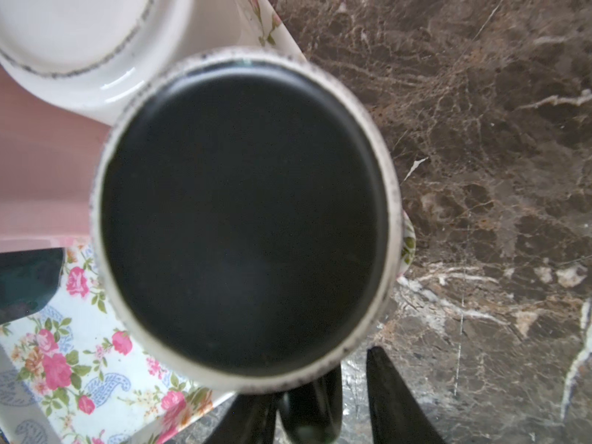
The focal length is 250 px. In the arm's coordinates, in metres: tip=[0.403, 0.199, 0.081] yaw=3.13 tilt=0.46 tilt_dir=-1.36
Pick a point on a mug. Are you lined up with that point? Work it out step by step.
Mug: pixel (246, 224)
Where the gripper would land: (321, 361)
Offset right in the image ≈ -0.016 m
Offset up in the image ≈ 0.050 m
Image right, in the arm's axes = (cos(yaw), sin(yaw)) = (cos(3.13), sin(3.13)) = (-1.000, 0.012)
Image up, in the arm's axes = (-sin(yaw), cos(yaw)) = (-0.012, -1.000)
Move = offset right · image right + offset up · image up = -0.016 · (-1.000, 0.012) + 0.050 · (-0.012, -1.000) = (0.015, -0.050) m
New position = tip + move = (0.403, 0.199) + (0.015, -0.050) = (0.418, 0.149) m
Length of the move = √(0.015² + (-0.050)²) = 0.052 m
Lined up (within 0.02 m)? 0.052 ≥ 0.02, so no
